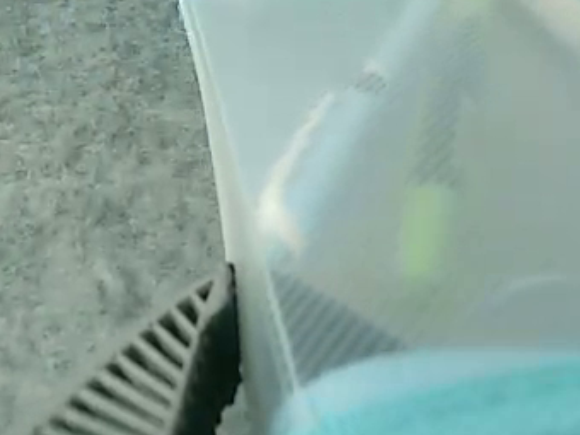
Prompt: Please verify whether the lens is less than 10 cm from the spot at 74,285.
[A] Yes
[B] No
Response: [B] No

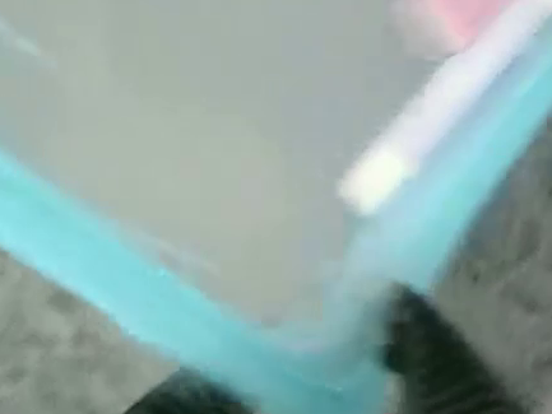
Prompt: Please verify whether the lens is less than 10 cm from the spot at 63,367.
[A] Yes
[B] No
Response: [B] No

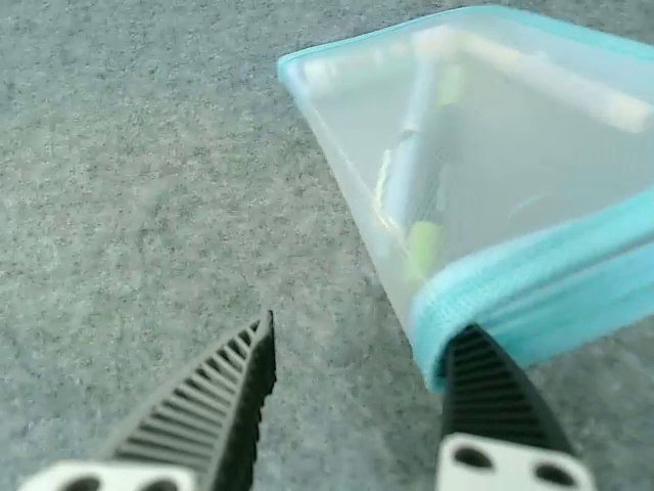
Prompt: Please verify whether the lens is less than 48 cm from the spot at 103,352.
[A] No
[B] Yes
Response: [B] Yes

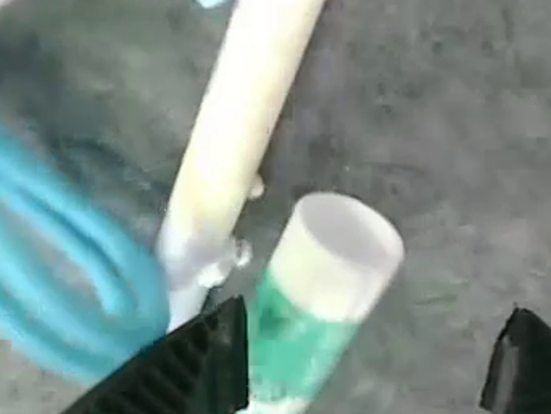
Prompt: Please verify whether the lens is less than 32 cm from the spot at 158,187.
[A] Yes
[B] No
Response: [A] Yes

